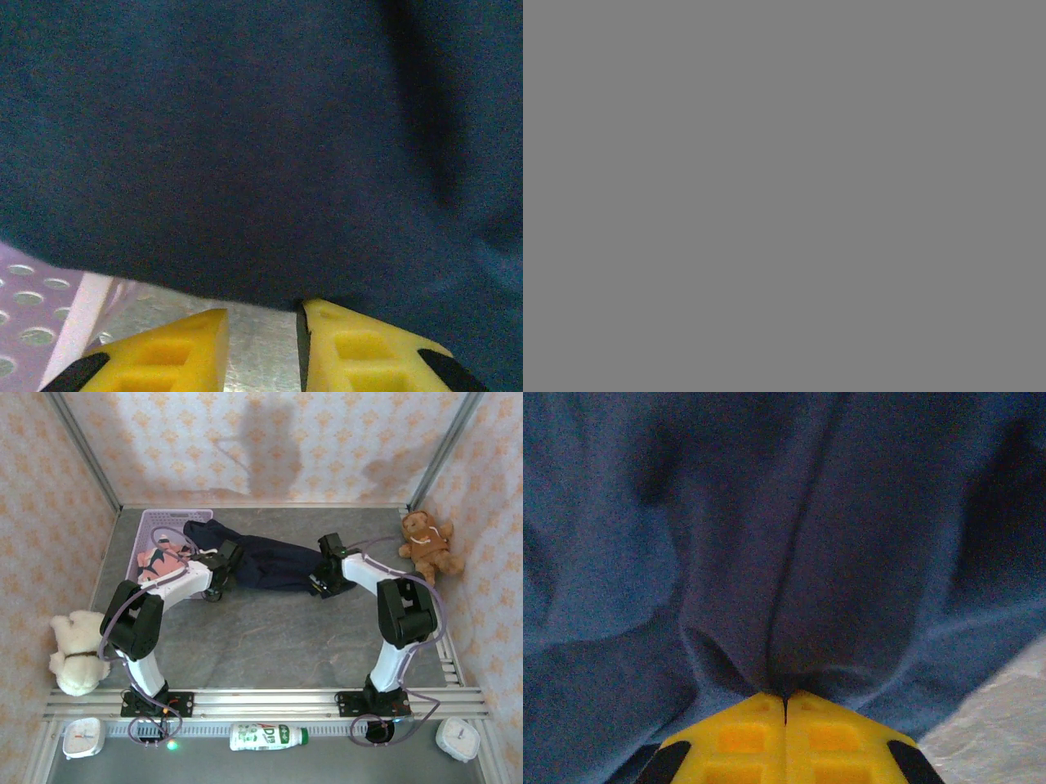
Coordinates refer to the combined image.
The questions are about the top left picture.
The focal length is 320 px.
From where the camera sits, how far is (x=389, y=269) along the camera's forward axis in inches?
4.05

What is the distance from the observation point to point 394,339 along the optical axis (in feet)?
0.220

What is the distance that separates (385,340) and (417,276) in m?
0.044

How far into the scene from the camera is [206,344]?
0.221 ft

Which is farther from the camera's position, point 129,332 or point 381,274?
point 129,332

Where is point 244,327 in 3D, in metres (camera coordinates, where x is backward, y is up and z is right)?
(-0.145, -0.059, -0.006)

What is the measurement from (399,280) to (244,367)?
84mm

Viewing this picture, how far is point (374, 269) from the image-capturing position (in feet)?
0.338

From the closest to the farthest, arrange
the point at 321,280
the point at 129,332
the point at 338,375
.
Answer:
1. the point at 338,375
2. the point at 321,280
3. the point at 129,332

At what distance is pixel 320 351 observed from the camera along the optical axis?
0.064 metres

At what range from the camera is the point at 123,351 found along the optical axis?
65mm

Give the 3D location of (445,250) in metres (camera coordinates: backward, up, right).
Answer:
(-0.102, -0.017, 0.060)

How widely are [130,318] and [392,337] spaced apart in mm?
118

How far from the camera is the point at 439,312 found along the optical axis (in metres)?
0.107

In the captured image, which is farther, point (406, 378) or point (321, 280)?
point (321, 280)

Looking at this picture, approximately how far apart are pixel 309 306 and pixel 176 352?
3.6 cm

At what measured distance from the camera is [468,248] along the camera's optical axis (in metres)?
0.102

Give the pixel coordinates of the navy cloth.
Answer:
(261, 139)
